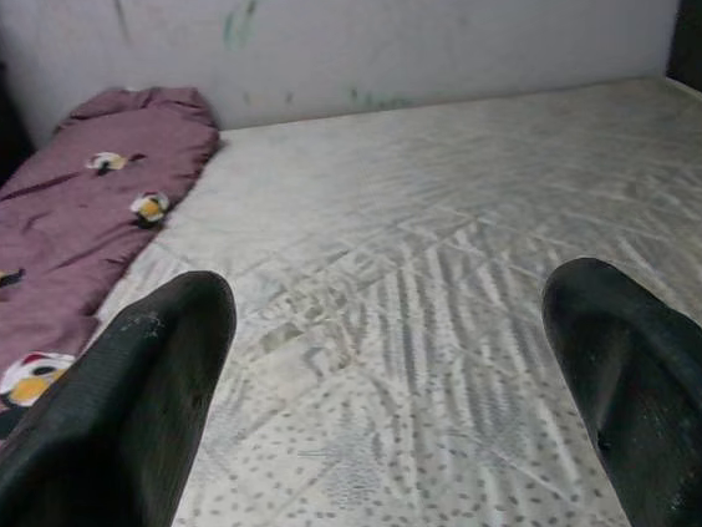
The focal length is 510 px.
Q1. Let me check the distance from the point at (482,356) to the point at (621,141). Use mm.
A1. approx. 686 millimetres

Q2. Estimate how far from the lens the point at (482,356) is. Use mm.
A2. approx. 582 millimetres

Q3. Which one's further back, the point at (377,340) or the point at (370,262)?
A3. the point at (370,262)

